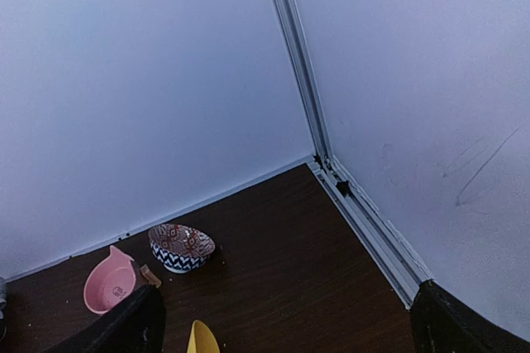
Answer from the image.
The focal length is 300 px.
**Question:** Whether the yellow scoop is to the gripper's right. Answer yes or no.
**Answer:** No.

**Question:** How far ahead of your fingertips is the yellow scoop, counting only the way the gripper faces? Reply in plain English.
**Answer:** I'd say 11.5 cm.

**Question:** How far above or below the gripper's pointing line does the yellow scoop sit in the in-hand camera? Reply in plain English.
**Answer:** Approximately 26.7 cm down.

